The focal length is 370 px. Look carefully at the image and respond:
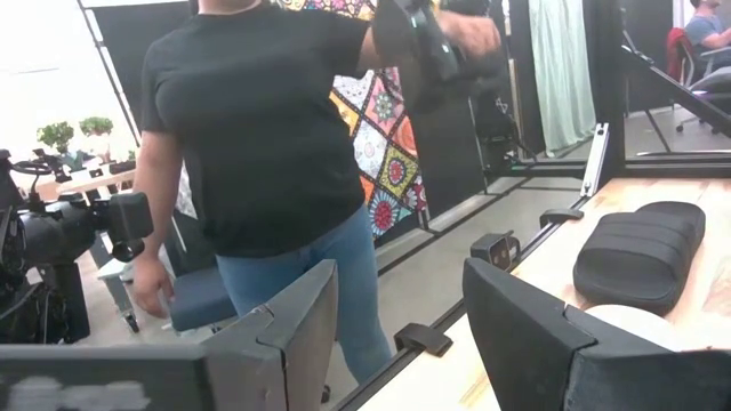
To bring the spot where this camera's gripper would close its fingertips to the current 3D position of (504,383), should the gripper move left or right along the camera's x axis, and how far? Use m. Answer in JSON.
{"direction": "right", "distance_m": 0.020}

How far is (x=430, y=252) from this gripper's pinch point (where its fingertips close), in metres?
2.518

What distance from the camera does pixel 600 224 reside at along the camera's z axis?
1.440 ft

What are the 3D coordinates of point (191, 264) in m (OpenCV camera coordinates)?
(-0.766, 0.248, 1.606)

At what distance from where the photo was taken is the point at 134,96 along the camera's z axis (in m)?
1.824

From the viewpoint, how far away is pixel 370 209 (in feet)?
8.513

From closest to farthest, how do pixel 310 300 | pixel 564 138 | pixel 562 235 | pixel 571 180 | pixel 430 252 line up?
pixel 310 300, pixel 562 235, pixel 571 180, pixel 430 252, pixel 564 138

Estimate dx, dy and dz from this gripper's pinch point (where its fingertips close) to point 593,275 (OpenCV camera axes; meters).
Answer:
(0.228, 0.054, 0.278)

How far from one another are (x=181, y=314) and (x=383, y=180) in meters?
1.632

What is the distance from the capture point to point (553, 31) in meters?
3.345

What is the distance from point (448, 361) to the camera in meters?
0.357

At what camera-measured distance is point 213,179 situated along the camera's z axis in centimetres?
66.6

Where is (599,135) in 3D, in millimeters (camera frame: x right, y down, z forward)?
(434, -135, 688)

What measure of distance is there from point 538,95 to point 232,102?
3501 millimetres

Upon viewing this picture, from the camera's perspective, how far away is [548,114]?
3508 mm

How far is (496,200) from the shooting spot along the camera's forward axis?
324.1cm

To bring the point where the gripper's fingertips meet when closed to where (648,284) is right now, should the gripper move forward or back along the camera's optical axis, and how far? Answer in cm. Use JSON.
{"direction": "forward", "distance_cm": 24.3}

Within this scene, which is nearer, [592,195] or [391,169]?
[592,195]

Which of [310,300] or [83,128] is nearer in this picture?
[310,300]

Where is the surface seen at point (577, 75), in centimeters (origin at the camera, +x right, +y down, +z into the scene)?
(197.6, -123.6, 345.4)

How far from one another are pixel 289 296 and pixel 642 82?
0.799 meters

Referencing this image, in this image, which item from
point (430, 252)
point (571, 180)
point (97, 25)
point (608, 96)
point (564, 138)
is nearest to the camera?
point (608, 96)

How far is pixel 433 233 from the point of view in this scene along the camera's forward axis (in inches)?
113.69

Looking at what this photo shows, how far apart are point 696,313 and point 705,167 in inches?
16.39

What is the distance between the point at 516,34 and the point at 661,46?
4.426 feet

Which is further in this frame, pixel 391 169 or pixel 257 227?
pixel 391 169

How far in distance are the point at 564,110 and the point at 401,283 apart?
2.506 meters
